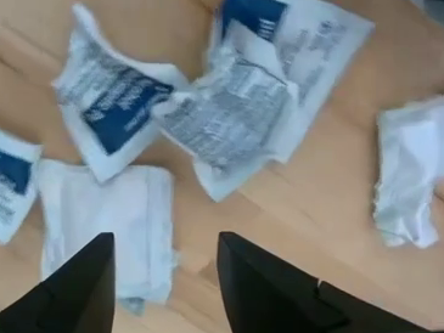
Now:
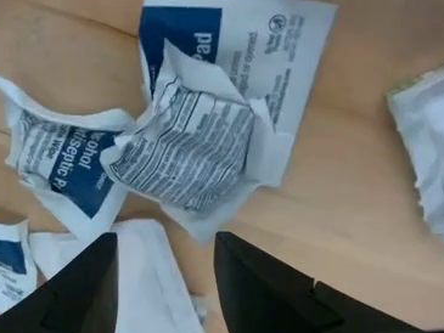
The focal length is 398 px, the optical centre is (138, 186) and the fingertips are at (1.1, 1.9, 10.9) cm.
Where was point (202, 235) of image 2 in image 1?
[216, 193]
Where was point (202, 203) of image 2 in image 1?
[229, 163]
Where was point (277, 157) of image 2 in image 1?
[293, 136]
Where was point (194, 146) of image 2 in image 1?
[239, 110]
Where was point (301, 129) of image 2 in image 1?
[316, 117]
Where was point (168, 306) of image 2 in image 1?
[149, 251]
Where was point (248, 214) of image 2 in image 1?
[248, 186]
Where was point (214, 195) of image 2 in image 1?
[239, 157]
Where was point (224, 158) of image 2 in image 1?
[257, 126]
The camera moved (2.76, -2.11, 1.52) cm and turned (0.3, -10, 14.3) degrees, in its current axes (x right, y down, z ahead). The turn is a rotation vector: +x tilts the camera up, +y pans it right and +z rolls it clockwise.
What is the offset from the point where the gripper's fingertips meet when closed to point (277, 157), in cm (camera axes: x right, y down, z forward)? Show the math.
Same point in image 1: (293, 136)
Lens distortion: small
With the camera's turn undone = (293, 136) rotated by (-0.3, 10, -14.3) degrees = (360, 85)
Disparity in x = 360 − 277 = 83 px
Pixels from centre = 360 − 138 = 222 px
Depth = (focal length × move right − pixels from centre × move ahead) / disparity = (398 × 2.76 − 222 × 1.52) / 83 = (1098.48 − 337.44) / 83 = 761.04 / 83 = 9.2 cm
Right of the camera = (x − centre x) × depth / focal length = (277 − 138) × 9.2 / 398 = 3.2 cm
Down from the camera = (y − centre y) × depth / focal length = (157 − 186) × 9.2 / 398 = -0.7 cm
From the fingertips = (right, down, depth) − fingertips = (3.2, -0.7, 9.2) − (1.1, 1.9, 10.9) = (2.1, -2.6, -1.7) cm
Is that point where the fingertips would close? no
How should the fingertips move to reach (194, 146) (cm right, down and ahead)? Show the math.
Same point in image 1: (239, 110)
Lens distortion: small
With the camera's turn undone = (239, 110) rotated by (-0.3, 10, -14.3) degrees = (293, 75)
Disparity in x = 293 − 194 = 99 px
Pixels from centre = 293 − 138 = 155 px
Depth = (focal length × move right − pixels from centre × move ahead) / disparity = (398 × 2.76 − 155 × 1.52) / 99 = (1098.48 − 235.6) / 99 = 862.88 / 99 = 8.7 cm
Right of the camera = (x − centre x) × depth / focal length = (194 − 138) × 8.7 / 398 = 1.2 cm
Down from the camera = (y − centre y) × depth / focal length = (146 − 186) × 8.7 / 398 = -0.9 cm
From the fingertips = (right, down, depth) − fingertips = (1.2, -0.9, 8.7) − (1.1, 1.9, 10.9) = (0.1, -2.8, -2.2) cm
Is that point where the fingertips would close? no
